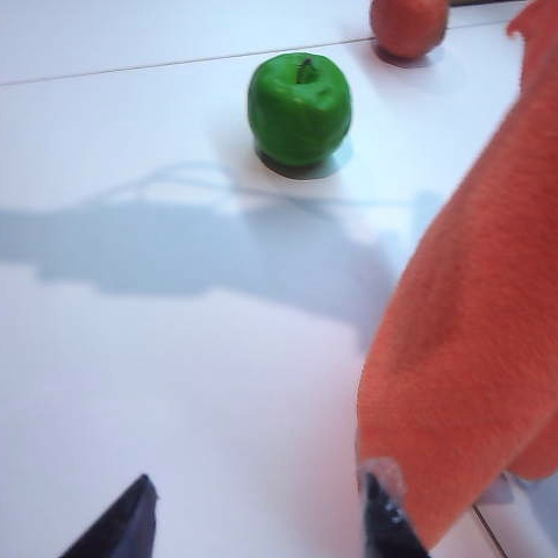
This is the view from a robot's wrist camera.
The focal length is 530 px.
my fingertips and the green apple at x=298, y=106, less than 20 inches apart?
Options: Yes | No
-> Yes
